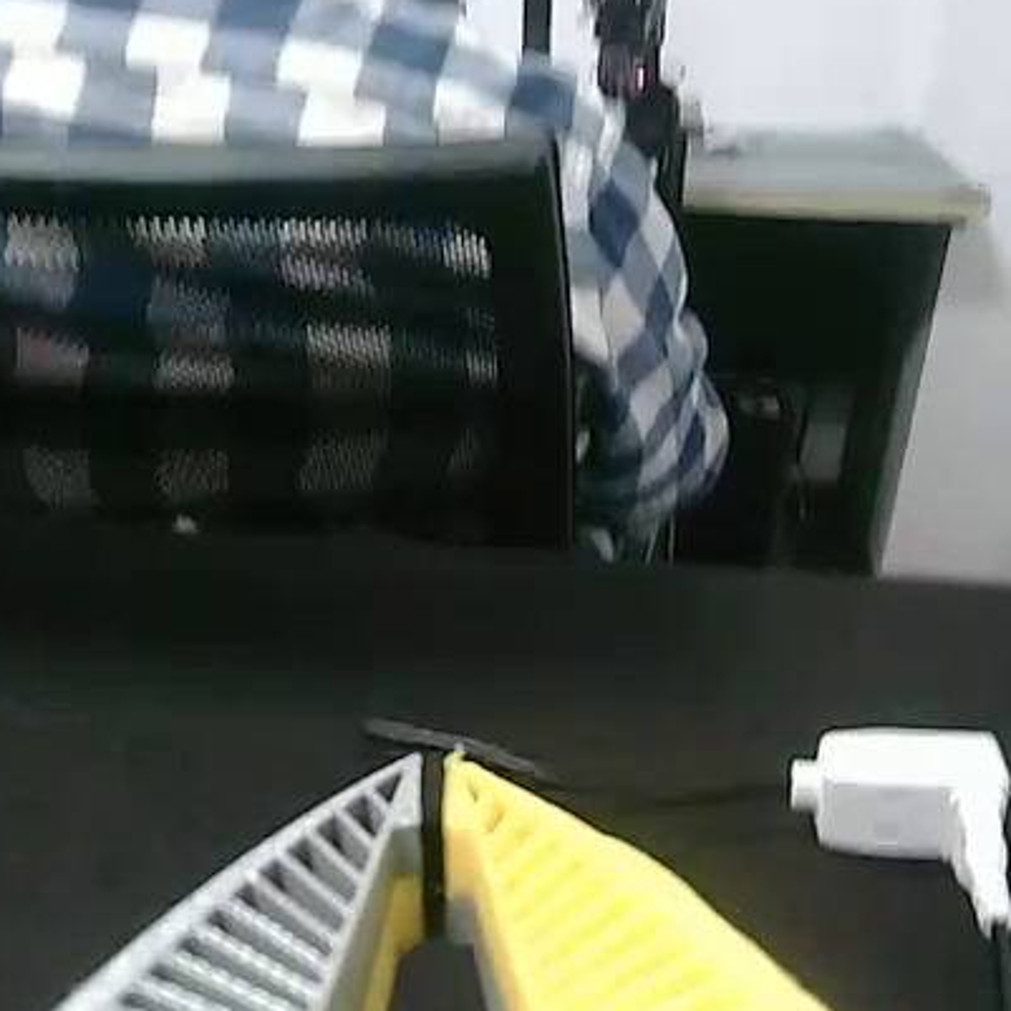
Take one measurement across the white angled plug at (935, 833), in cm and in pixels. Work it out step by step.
Real span ≈ 4.7 cm
Opposite edges: (818, 833), (1004, 833)
Span in the image = 1004 - 818 = 186 px
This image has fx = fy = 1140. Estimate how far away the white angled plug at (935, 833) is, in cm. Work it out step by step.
Depth = focal length · real span / span in the image = 1140 · 4.7 / 186 = 28.8 cm
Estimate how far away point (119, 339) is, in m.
0.51
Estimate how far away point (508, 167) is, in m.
0.45
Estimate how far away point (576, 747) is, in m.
0.36
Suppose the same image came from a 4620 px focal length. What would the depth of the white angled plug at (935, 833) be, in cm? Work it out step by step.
Depth = focal length · real span / span in the image = 4620 · 4.7 / 186 = 116.7 cm
